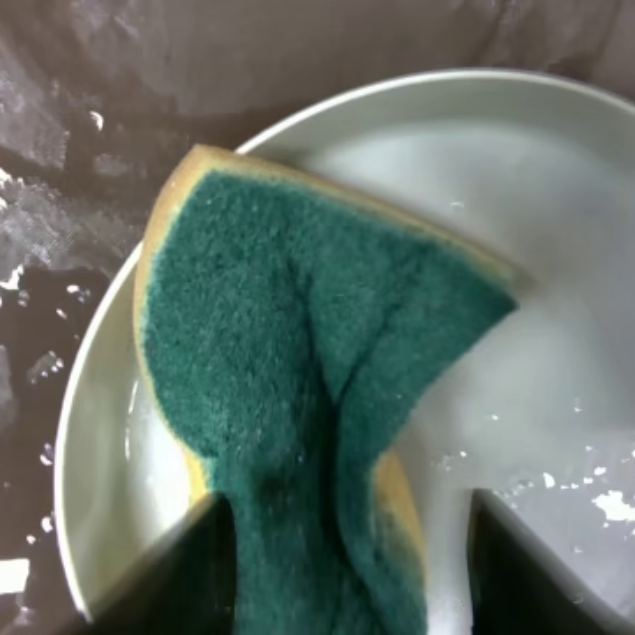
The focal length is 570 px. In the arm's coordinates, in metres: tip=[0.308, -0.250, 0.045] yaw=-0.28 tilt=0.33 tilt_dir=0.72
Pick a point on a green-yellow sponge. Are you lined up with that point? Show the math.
Green-yellow sponge: at (318, 378)
Spot straight below the gripper: (326, 464)
Gap right in the picture ≈ -0.001 m
Gap up in the picture ≈ 0.017 m
Picture right, in the arm's axes = (cos(yaw), sin(yaw)) = (cos(-0.28), sin(-0.28)) = (0.961, -0.276)
Picture up, in the arm's axes = (-sin(yaw), cos(yaw)) = (0.276, 0.961)
Move = gap right × picture right + gap up × picture up = -0.001 × (0.961, -0.276) + 0.017 × (0.276, 0.961) = (0.004, 0.017) m
Goal = tip + move = (0.308, -0.250) + (0.004, 0.017) = (0.312, -0.233) m
Distance to move = √(0.004² + 0.017²) = 0.017 m
Lined up (within 0.02 m)? 0.017 < 0.02, so yes
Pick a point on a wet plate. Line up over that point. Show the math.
Wet plate: at (634, 300)
Spot straight below the gripper: (326, 464)
Gap right in the picture ≈ 0.091 m
Gap up in the picture ≈ 0.028 m
Picture right, in the arm's axes = (cos(yaw), sin(yaw)) = (cos(-0.28), sin(-0.28)) = (0.961, -0.276)
Picture up, in the arm's axes = (-sin(yaw), cos(yaw)) = (0.276, 0.961)
Move = gap right × picture right + gap up × picture up = 0.091 × (0.961, -0.276) + 0.028 × (0.276, 0.961) = (0.095, 0.002) m
Goal = tip + move = (0.308, -0.250) + (0.095, 0.002) = (0.403, -0.248) m
Distance to move = √(0.095² + 0.002²) = 0.095 m
Lined up before the move (within 0.02 m)? 0.095 ≥ 0.02, so no
